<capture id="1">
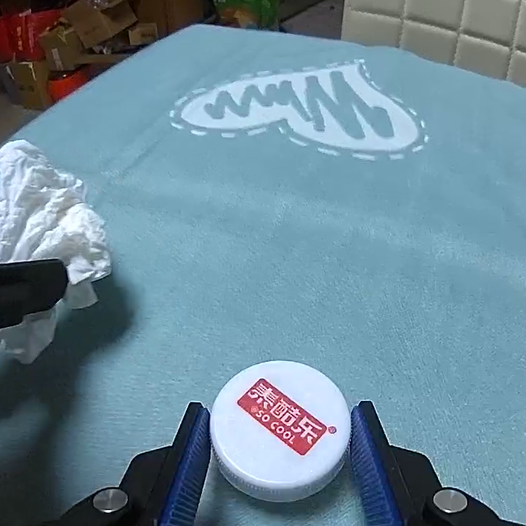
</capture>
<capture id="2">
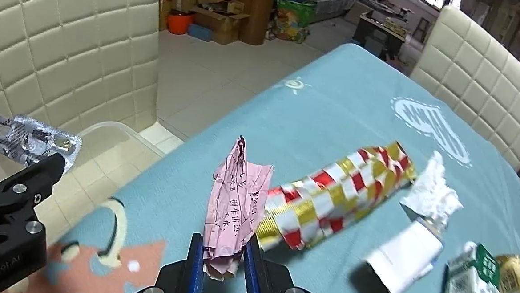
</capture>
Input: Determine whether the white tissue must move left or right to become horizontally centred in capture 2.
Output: Left
